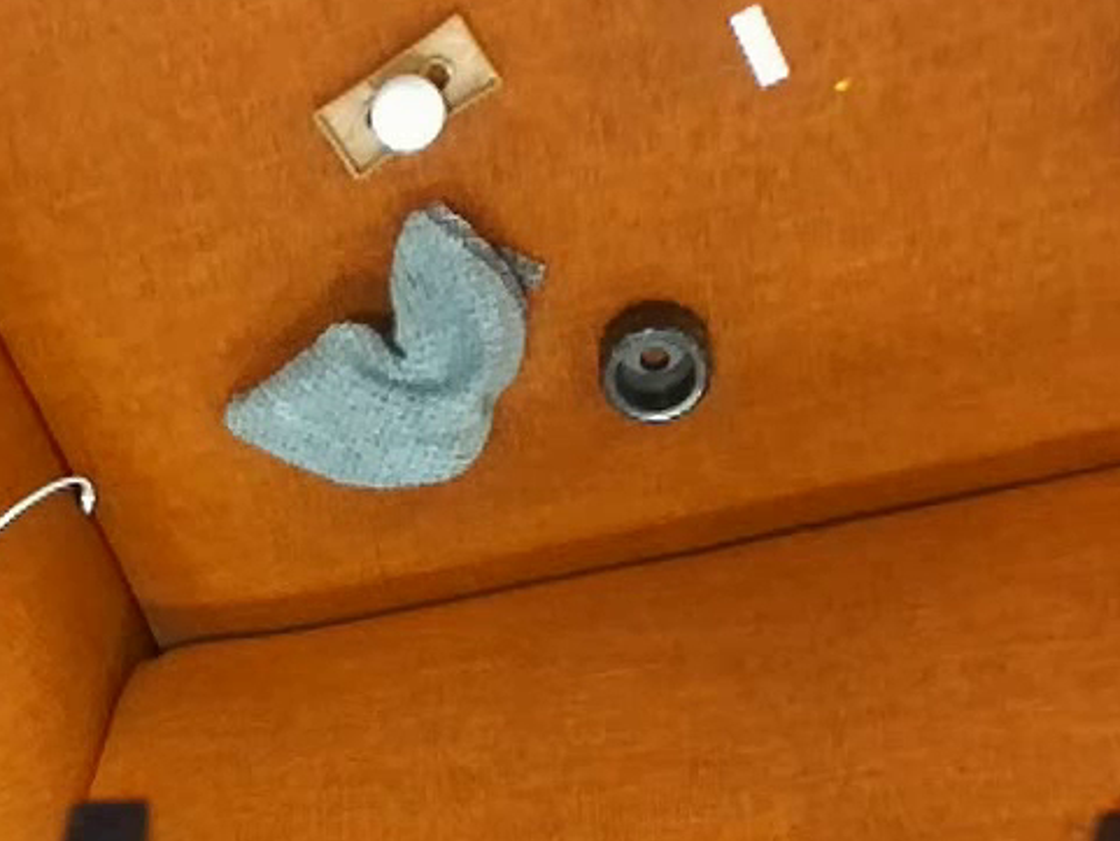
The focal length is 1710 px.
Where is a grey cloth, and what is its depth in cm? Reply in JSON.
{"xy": [373, 413], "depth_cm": 93.1}
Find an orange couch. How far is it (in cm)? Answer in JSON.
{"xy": [622, 739], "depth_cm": 92.8}
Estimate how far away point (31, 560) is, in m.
1.059
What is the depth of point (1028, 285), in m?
0.898
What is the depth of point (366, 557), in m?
1.074
